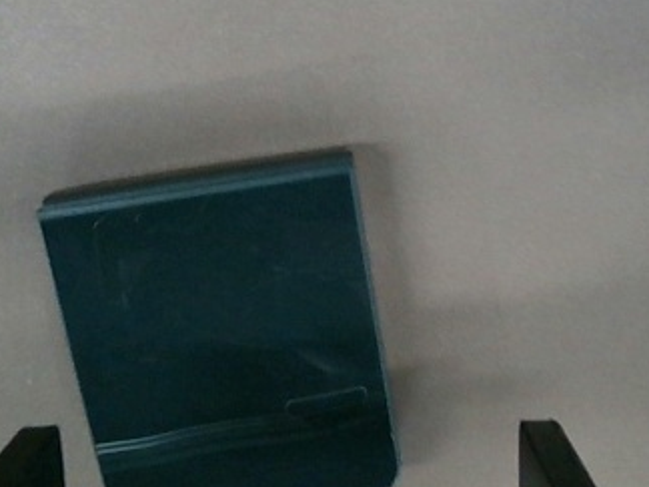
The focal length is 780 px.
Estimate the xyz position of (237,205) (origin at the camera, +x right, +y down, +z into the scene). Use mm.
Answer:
(-18, -8, 164)

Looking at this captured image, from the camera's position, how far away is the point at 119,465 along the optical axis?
0.595ft

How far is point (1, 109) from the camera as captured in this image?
0.585 ft

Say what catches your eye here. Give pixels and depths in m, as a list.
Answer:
- phone [229,335]: 0.172 m

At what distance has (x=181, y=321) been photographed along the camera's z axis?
17.1 centimetres

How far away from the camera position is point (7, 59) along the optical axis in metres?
0.17

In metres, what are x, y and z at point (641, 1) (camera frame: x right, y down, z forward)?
(0.070, -0.054, 0.165)

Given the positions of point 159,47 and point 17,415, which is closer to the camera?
point 159,47

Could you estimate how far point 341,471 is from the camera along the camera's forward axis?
0.18 metres

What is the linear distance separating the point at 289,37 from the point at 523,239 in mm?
72

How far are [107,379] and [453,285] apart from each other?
0.267ft

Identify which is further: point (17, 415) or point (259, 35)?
point (17, 415)

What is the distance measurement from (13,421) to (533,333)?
0.13 metres

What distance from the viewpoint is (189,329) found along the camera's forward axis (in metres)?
0.17

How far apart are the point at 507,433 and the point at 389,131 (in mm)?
82

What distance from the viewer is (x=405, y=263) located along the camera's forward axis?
0.18 meters

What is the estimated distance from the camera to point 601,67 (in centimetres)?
16.9
